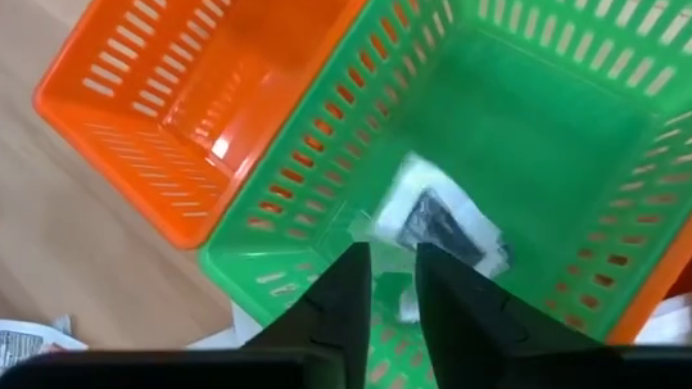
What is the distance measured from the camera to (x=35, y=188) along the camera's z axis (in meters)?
0.249

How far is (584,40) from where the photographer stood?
0.145 m

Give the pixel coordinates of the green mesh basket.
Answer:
[543,108]

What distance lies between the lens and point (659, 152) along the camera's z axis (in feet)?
0.459

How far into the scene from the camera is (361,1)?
0.436 feet

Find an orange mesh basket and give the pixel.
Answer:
(224, 84)

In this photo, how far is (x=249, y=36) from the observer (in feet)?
0.704

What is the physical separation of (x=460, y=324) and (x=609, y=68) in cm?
12.8

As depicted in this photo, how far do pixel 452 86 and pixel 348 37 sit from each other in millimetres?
61

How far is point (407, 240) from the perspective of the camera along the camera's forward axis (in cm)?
15.7

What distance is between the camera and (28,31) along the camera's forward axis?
0.273 meters

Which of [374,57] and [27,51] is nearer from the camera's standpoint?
[374,57]

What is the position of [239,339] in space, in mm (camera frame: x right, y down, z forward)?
(-48, 66, 191)

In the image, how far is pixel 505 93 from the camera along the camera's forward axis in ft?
0.555

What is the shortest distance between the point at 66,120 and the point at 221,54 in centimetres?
7.9

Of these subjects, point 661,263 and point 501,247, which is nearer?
point 661,263

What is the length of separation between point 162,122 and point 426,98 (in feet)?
0.450

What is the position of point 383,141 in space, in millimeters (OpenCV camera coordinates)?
(16, -23, 181)

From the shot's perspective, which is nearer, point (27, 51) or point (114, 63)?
point (114, 63)
